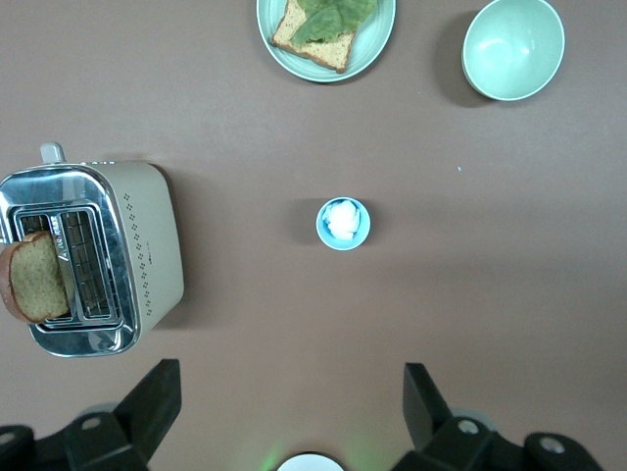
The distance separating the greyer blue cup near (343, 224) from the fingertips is 436 millimetres.
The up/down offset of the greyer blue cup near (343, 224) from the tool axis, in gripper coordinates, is 49 millimetres up.
